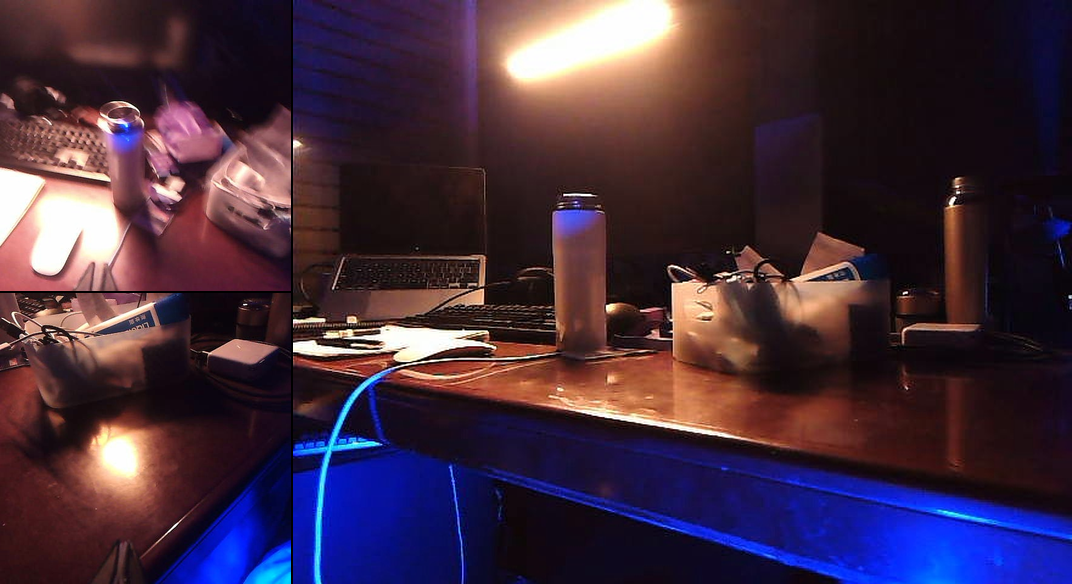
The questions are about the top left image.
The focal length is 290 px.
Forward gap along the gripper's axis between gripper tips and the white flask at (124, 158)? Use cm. The white flask at (124, 158) is 35.1 cm ahead.
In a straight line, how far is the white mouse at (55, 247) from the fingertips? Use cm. Distance is 42.7 cm.
